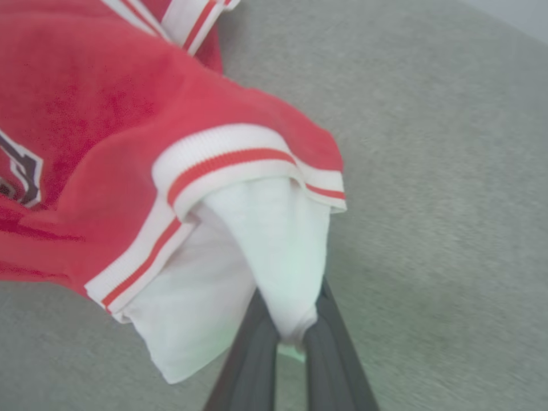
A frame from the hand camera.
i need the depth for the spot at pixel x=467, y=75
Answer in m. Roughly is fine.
0.20 meters
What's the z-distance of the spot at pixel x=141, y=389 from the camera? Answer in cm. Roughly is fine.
15 centimeters
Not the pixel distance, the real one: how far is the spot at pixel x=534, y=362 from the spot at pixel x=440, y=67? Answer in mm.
199 millimeters
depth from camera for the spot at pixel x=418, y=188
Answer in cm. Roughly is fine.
17 centimeters
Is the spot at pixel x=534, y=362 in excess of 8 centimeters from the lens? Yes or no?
yes
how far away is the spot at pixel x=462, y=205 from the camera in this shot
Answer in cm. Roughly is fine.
17 centimeters
